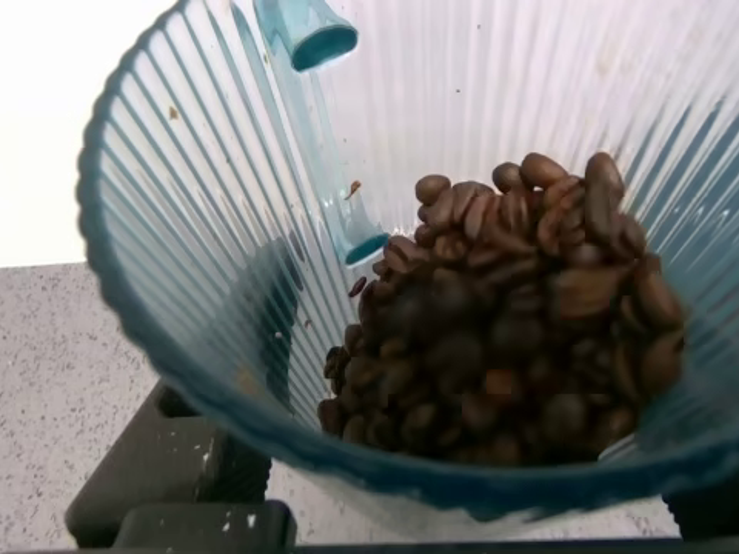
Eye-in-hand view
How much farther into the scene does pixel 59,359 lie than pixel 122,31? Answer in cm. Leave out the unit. 11.0
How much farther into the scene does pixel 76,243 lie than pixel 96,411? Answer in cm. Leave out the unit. 7.9
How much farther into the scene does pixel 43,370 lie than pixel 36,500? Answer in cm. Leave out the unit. 6.2
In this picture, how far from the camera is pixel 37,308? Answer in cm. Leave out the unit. 43.0
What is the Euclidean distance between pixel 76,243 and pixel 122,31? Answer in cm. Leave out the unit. 22.0
